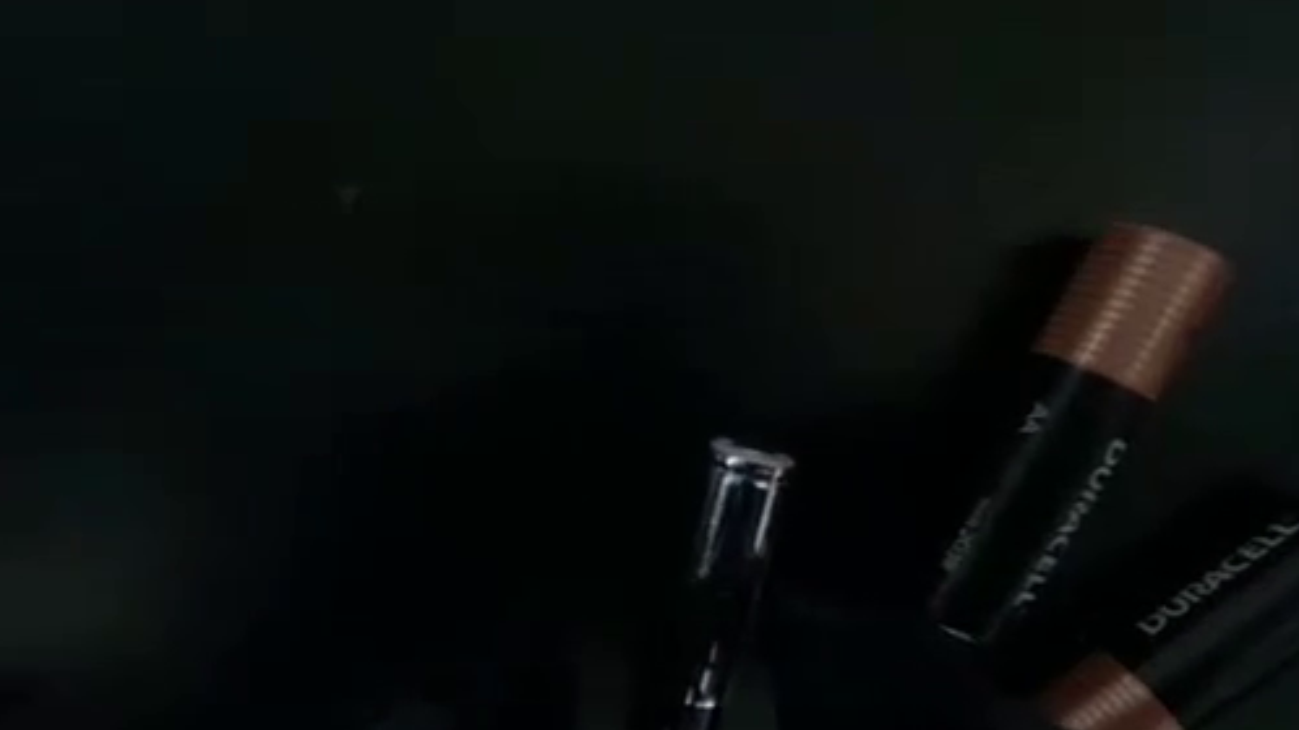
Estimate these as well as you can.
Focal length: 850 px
What's the copper-topped Duracell battery at pixel 1146,285's width? Report lengths in meters.
0.012 m
Along whichever side is longest, how long is the copper-topped Duracell battery at pixel 1146,285?
[1] 0.101 m
[2] 0.049 m
[2] 0.049 m
Checking: how far is the copper-topped Duracell battery at pixel 1146,285 from my camera right now?
[1] 0.091 m
[2] 0.135 m
[3] 0.199 m
[4] 0.295 m
[1] 0.091 m
